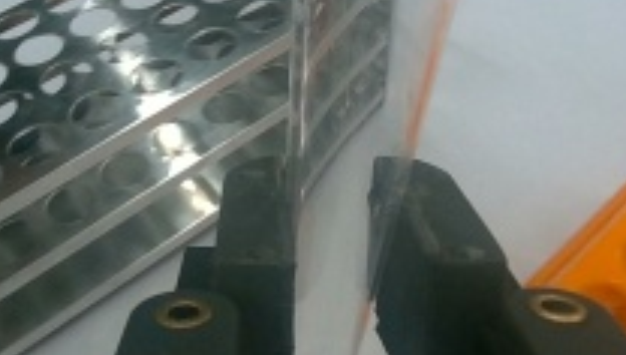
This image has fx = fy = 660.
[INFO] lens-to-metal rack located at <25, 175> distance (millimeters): 199
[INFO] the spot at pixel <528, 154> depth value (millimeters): 283
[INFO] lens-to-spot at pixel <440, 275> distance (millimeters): 78
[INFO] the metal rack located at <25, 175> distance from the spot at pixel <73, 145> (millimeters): 18
